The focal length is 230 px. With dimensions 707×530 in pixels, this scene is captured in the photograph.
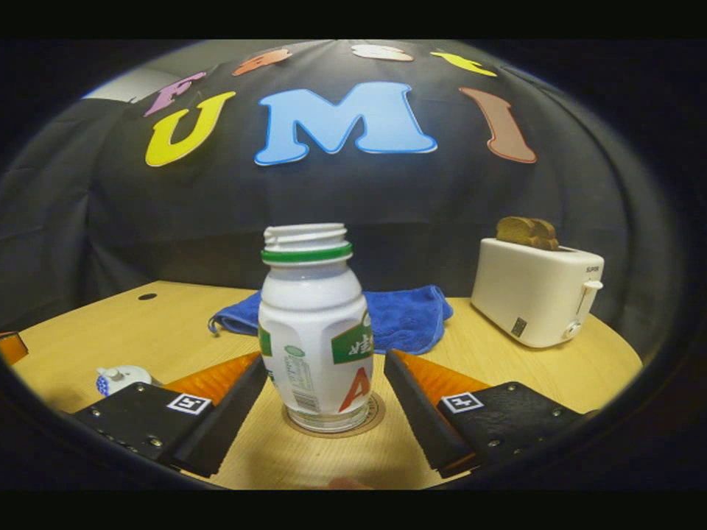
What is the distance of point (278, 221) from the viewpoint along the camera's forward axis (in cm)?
43.0

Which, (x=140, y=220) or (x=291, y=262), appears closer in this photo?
(x=291, y=262)

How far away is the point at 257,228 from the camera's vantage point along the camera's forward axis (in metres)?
0.444

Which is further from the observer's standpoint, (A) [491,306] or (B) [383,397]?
(A) [491,306]

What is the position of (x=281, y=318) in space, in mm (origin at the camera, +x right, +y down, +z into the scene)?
(-31, 26, 92)

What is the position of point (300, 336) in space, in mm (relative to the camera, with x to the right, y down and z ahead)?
(-22, 35, 90)

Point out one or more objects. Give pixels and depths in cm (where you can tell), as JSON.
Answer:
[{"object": "white toaster", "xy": [535, 291]}, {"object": "white water bottle", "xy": [314, 331]}, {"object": "teapot", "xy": [119, 378]}, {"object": "round coaster", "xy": [373, 421], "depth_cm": 14.1}]

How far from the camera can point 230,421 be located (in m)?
0.060

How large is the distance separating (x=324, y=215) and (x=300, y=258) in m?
0.344

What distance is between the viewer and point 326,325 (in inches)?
3.57

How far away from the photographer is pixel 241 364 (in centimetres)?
10.9

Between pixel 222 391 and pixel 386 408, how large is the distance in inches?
6.01

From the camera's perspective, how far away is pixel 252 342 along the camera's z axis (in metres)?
0.262

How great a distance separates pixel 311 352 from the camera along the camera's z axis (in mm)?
92

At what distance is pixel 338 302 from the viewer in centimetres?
9.4

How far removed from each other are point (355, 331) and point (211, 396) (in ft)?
0.254

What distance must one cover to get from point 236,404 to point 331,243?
3.77 inches
